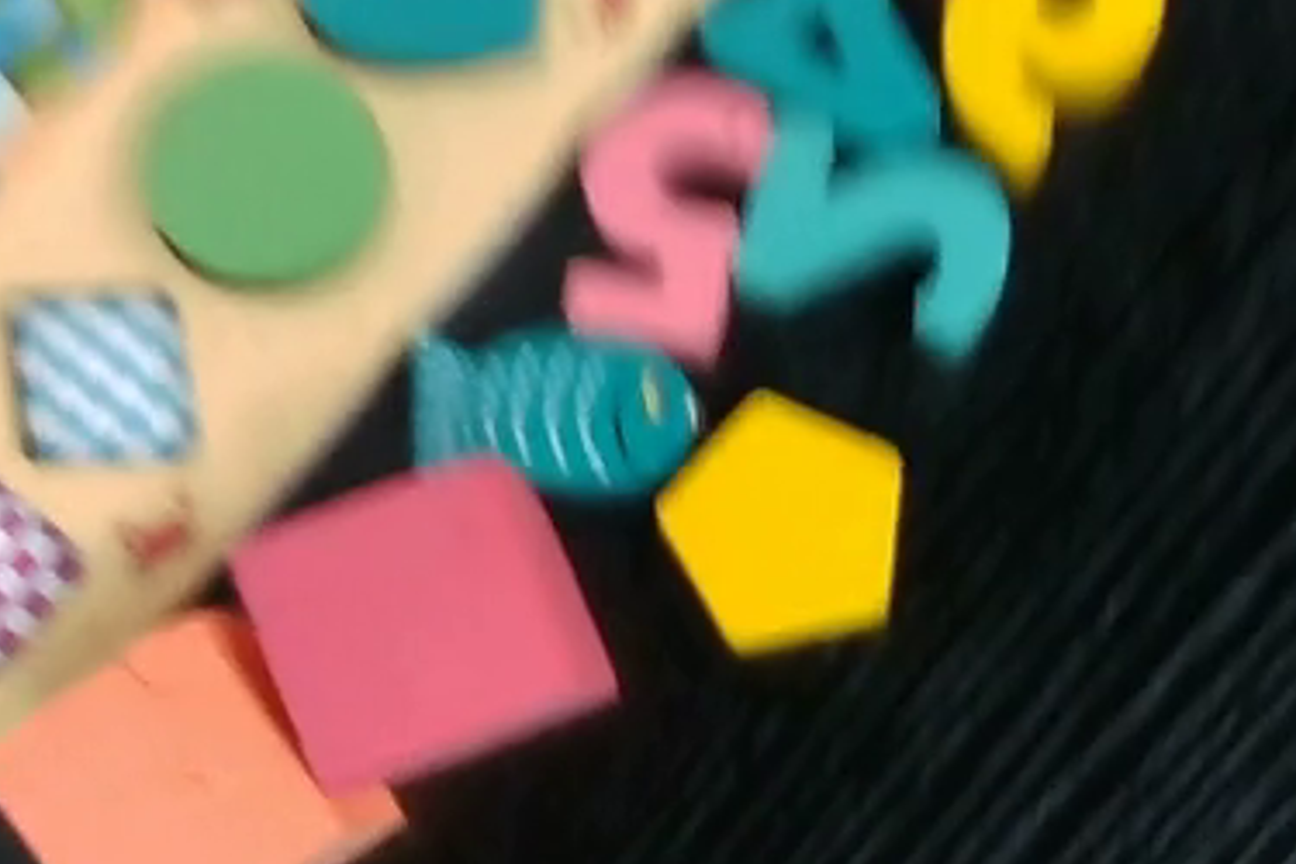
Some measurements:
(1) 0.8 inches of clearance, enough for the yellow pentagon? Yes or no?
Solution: No.
